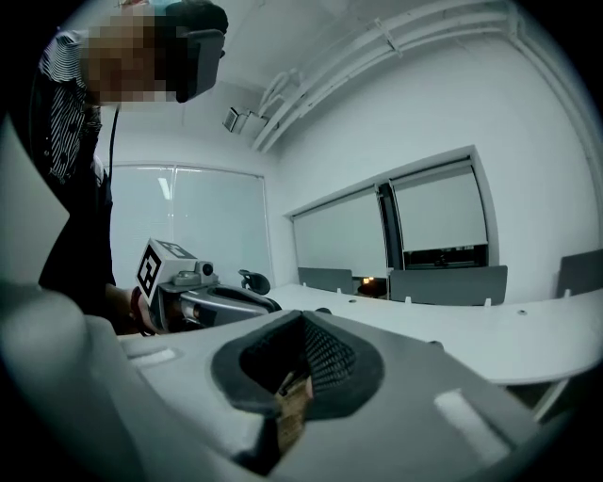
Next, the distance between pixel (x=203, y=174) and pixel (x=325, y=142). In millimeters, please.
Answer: I'd say 1520 mm.
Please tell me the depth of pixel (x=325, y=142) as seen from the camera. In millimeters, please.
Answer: Roughly 1450 mm from the viewpoint.
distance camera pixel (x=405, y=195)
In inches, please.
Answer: I'd estimate 41.0 in.
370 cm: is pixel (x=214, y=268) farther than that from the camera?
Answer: No
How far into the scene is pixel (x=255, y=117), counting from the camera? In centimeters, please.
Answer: 152.5 cm, roughly.
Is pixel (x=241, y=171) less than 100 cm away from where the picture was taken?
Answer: No
